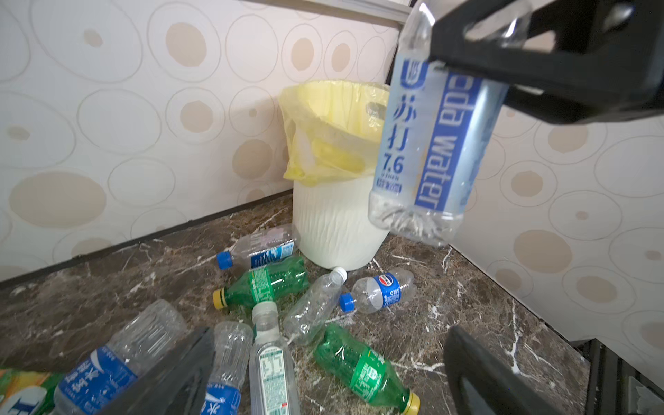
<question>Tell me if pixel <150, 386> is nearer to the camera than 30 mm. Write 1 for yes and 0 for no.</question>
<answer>0</answer>
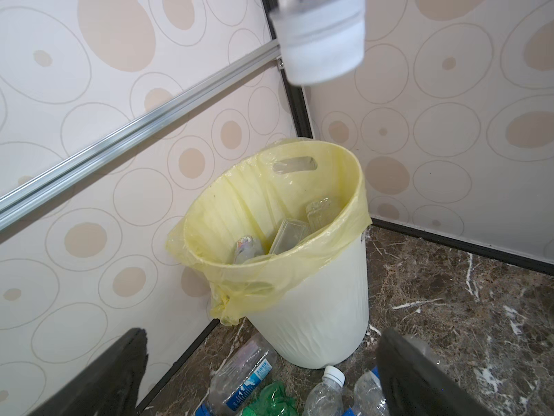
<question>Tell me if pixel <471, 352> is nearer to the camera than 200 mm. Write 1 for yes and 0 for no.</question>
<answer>0</answer>
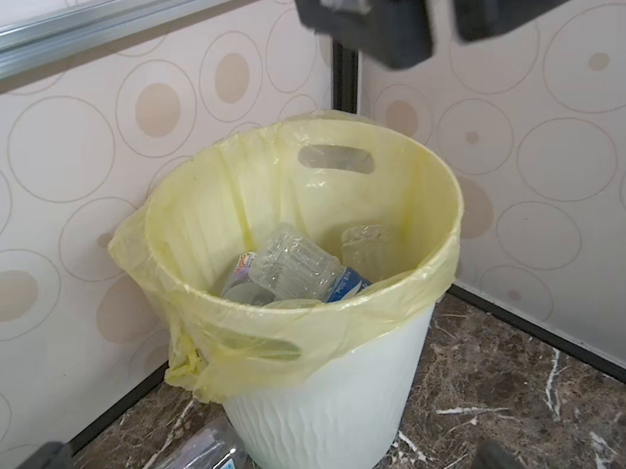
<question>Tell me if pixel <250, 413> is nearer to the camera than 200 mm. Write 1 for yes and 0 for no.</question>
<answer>0</answer>
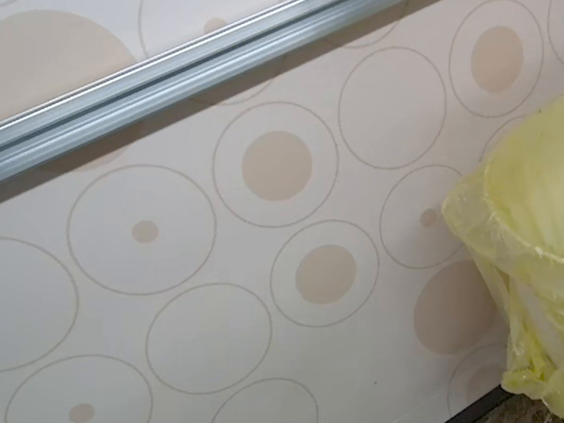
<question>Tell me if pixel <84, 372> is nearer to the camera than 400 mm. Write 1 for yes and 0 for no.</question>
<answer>0</answer>
